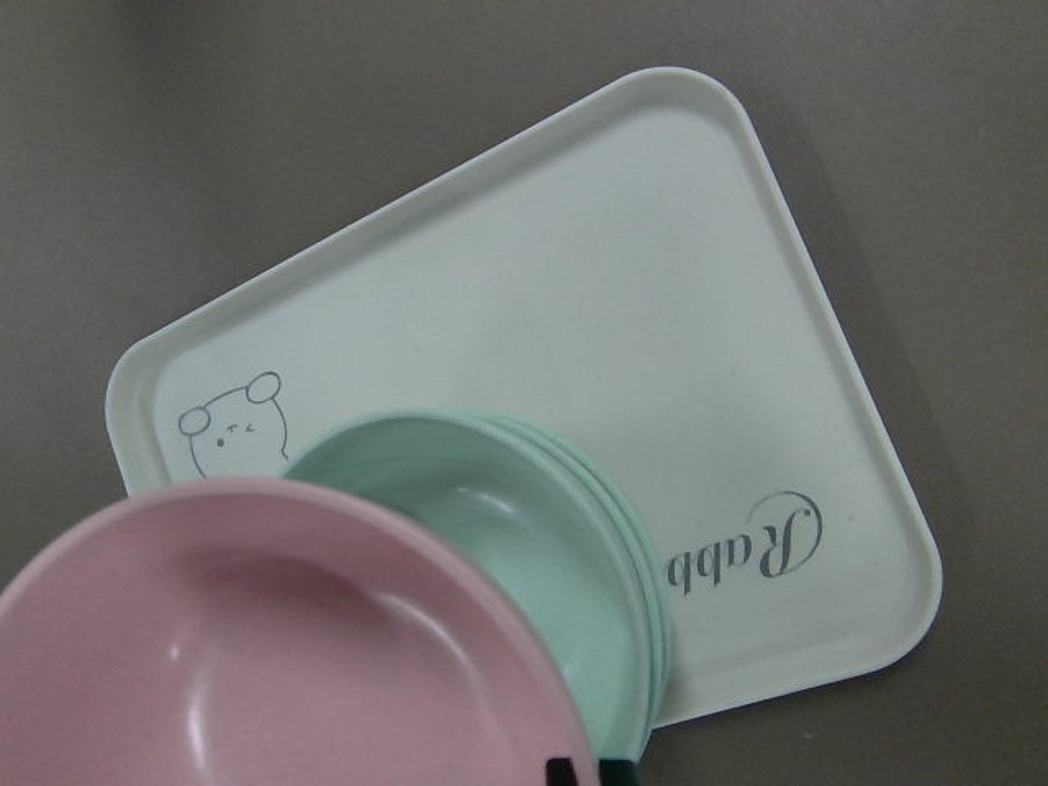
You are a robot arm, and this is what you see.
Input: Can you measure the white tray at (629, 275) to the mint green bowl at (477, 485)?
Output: approx 9.7 cm
